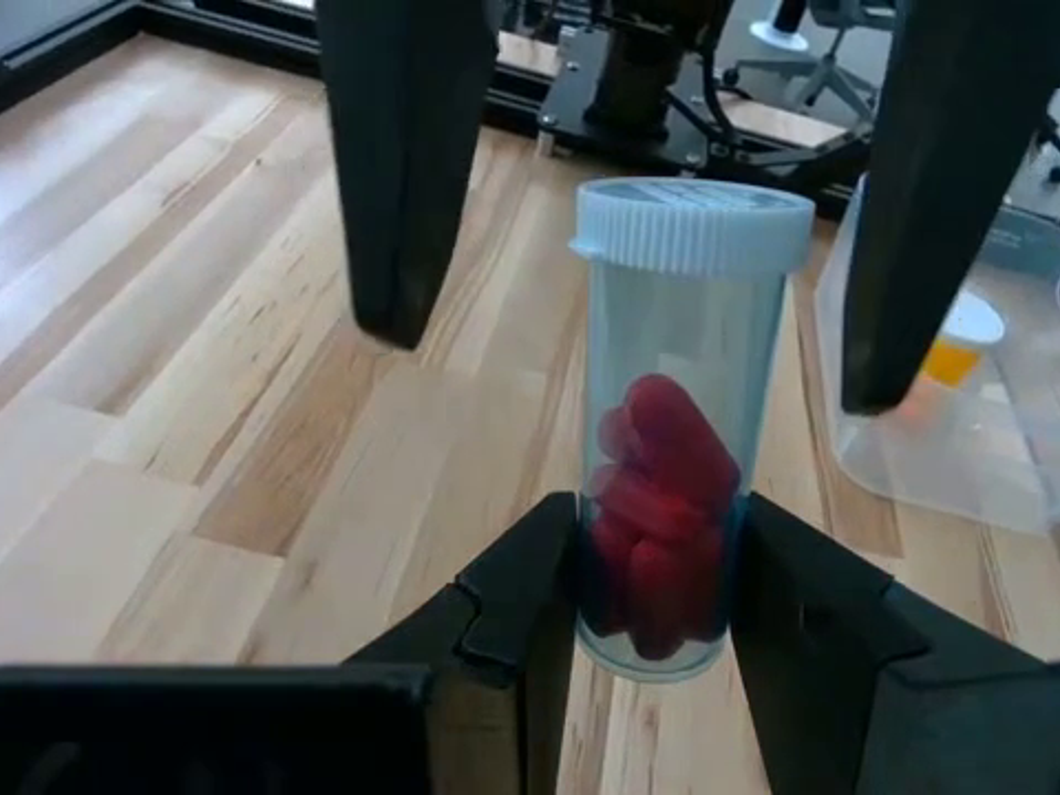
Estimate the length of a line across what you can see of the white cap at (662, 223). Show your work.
Real span ≈ 2.7 cm
Edges: (578, 214), (809, 240)
Apparent span = √((809 - 578)² + (240 - 214)²) = 232 px
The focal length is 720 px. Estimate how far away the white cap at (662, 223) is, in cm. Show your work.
Depth = focal length · real span / apparent span = 720 · 2.7 / 232 = 8.4 cm
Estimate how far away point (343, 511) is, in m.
0.295
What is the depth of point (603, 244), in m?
0.083
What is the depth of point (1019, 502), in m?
0.358
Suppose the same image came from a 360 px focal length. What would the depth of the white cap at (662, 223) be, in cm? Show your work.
Depth = focal length · real span / apparent span = 360 · 2.7 / 232 = 4.2 cm
